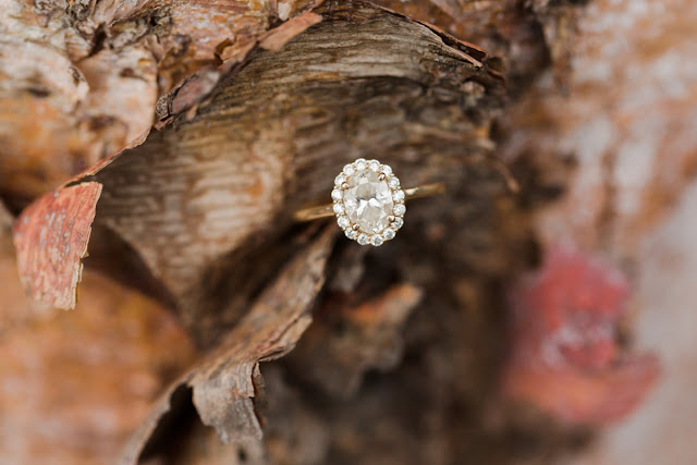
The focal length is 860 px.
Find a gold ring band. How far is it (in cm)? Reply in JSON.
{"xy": [330, 212], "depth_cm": 10.8}
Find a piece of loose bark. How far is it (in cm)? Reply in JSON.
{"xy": [354, 340], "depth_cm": 12.8}
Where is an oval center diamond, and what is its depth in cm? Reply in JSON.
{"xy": [368, 202], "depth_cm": 10.5}
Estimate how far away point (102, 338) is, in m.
0.125
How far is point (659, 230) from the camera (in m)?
0.143
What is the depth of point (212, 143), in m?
0.106
